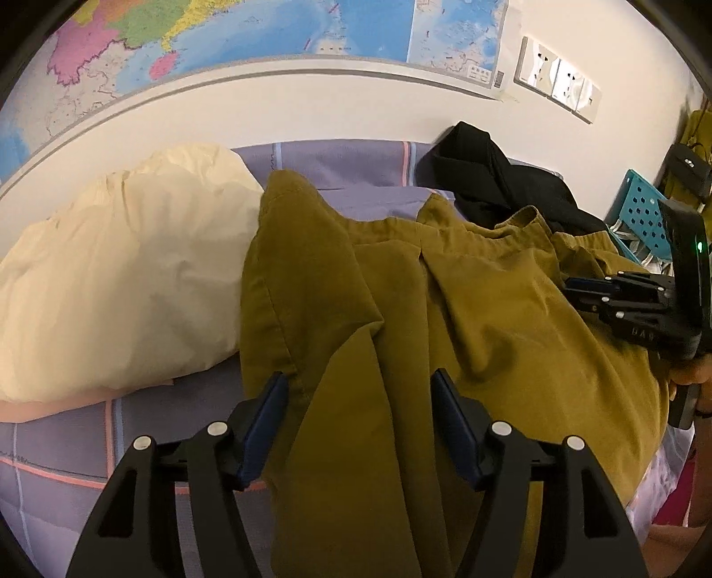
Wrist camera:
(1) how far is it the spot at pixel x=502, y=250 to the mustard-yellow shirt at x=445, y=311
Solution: 8.8cm
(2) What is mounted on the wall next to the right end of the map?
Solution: White power sockets
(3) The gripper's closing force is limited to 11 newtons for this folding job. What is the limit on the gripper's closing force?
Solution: 11 newtons
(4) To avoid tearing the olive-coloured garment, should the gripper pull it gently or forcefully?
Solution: Gently
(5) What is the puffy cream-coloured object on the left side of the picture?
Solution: Pillow
